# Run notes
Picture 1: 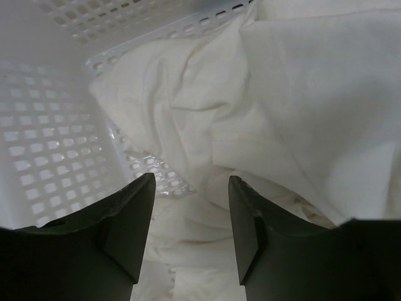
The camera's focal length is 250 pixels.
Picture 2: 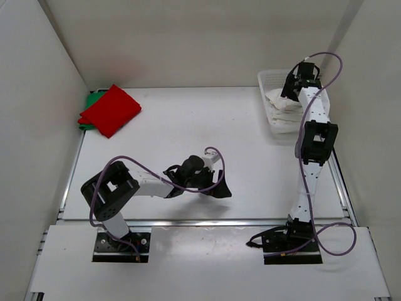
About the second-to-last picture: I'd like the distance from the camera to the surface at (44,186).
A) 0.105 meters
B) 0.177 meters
B
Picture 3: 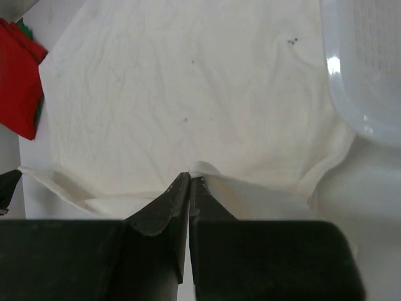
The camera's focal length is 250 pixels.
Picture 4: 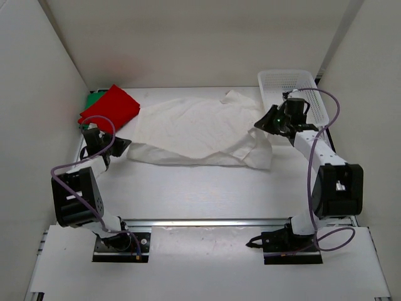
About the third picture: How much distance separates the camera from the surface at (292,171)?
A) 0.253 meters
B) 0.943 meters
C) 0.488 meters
A
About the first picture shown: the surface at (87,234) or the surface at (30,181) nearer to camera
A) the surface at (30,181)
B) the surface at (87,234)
B
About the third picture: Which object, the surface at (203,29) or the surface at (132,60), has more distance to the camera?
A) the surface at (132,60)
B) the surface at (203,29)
A
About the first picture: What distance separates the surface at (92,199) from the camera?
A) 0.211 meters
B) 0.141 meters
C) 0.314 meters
A
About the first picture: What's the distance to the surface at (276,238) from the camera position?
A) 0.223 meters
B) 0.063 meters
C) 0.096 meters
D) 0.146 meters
B
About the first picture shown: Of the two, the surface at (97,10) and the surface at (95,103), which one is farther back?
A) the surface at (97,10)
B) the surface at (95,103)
B
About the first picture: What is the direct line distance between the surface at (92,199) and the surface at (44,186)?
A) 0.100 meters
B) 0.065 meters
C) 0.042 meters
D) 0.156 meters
C
